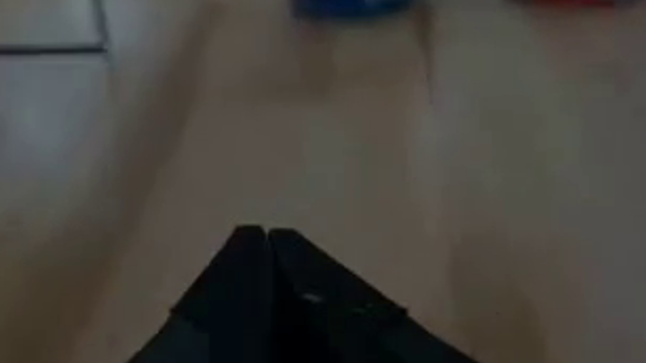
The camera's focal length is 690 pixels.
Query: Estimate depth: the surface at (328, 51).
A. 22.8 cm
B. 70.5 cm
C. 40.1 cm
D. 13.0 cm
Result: C.
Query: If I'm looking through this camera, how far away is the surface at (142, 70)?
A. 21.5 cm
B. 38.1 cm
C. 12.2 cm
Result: B.
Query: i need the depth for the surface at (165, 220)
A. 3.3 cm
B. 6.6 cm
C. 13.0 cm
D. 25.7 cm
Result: D.
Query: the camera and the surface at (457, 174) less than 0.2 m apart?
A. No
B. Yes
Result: A.
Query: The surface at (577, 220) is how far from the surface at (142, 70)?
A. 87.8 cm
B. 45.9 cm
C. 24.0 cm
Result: C.
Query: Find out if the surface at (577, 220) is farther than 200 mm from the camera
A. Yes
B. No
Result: A.
